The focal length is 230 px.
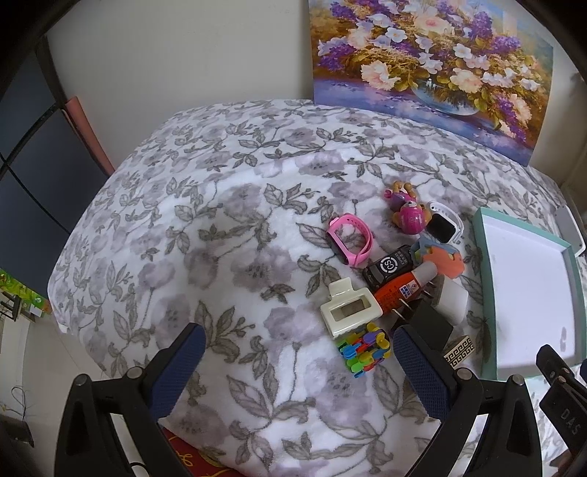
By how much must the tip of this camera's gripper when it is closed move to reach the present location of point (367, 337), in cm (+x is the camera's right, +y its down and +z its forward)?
(6.0, 3.3, 4.8)

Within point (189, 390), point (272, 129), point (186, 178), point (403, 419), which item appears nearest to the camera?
point (403, 419)

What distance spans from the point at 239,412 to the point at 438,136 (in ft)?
1.901

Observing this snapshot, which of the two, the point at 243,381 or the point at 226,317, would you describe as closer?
the point at 243,381

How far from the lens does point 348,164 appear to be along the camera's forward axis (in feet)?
1.088

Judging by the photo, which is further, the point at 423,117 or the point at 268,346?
the point at 423,117

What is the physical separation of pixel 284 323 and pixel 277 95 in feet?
1.917

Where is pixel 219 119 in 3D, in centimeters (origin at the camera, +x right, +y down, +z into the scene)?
(-19.8, -35.2, 47.0)

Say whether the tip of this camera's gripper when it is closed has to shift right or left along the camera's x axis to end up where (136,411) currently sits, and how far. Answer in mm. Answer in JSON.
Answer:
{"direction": "left", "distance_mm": 50}

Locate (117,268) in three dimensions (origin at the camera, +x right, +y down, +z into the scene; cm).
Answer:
(-29.4, 1.7, 28.3)

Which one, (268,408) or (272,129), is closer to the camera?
(268,408)

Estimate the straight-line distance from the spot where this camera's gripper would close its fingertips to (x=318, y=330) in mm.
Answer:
98

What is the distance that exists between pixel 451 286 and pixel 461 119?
0.433m

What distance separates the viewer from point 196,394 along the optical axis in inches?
7.58

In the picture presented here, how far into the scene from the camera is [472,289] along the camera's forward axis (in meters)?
0.215

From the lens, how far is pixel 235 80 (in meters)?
0.483

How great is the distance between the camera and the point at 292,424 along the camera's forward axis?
0.173 meters

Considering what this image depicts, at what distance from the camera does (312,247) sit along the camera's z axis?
0.870 feet

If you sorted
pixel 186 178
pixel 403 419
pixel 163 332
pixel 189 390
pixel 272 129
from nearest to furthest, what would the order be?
pixel 403 419
pixel 189 390
pixel 163 332
pixel 186 178
pixel 272 129

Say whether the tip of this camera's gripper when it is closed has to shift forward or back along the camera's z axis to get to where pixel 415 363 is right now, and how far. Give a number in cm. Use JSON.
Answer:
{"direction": "back", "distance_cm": 4.9}

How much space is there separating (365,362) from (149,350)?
248 mm

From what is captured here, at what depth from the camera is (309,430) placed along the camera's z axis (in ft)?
0.551

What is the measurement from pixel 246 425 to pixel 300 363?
0.087 metres

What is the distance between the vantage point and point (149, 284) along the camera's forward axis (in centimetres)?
26.2

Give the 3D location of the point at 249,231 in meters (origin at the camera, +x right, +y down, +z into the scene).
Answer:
(-0.062, -0.034, 0.285)

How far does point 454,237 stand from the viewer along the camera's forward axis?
0.777 ft

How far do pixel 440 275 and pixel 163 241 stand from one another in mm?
364
